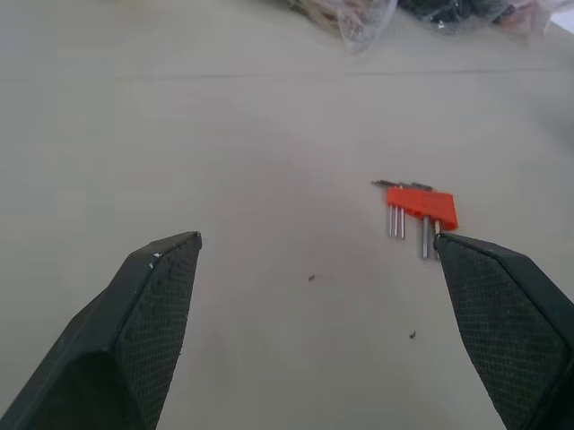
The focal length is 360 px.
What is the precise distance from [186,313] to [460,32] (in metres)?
0.637

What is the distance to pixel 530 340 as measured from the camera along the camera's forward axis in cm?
6.4

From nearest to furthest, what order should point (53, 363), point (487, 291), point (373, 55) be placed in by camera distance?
point (53, 363), point (487, 291), point (373, 55)

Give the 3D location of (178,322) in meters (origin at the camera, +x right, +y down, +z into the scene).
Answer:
(-0.025, 0.025, 0.082)

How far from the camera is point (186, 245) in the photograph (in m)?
0.090

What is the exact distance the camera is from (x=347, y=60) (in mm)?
390

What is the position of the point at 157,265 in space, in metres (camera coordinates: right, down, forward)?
(-0.026, 0.010, 0.071)

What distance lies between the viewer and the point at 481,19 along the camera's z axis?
572 millimetres

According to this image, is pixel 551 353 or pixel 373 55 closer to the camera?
pixel 551 353

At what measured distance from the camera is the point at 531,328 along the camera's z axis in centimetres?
6.4

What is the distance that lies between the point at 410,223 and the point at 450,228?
0.027 meters

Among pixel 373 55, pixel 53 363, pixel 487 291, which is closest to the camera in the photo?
pixel 53 363

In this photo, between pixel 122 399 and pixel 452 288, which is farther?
pixel 452 288

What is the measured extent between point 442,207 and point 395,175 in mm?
46

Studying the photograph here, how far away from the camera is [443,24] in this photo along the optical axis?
1.651 ft

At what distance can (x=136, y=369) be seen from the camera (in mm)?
62

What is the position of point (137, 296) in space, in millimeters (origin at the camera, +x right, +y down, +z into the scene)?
(-27, 14, 64)

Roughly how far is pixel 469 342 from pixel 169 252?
0.240 feet

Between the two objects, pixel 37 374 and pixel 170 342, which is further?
pixel 170 342

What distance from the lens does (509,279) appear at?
70 millimetres

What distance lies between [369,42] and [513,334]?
0.445m

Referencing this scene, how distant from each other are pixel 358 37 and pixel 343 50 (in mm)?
39

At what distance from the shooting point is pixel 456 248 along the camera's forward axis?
3.54 inches
